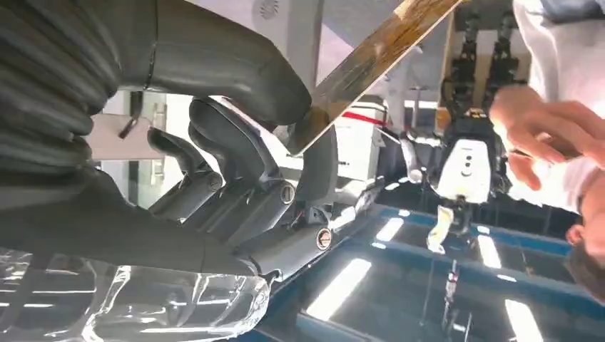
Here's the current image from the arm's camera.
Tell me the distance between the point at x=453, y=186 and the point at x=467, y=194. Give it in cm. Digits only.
9.3

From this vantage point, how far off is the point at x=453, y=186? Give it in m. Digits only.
1.859

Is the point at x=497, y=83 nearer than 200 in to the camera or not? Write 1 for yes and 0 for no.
1

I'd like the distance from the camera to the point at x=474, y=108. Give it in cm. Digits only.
189.1

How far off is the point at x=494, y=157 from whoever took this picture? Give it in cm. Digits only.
179.9

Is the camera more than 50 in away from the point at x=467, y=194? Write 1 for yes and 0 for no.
1

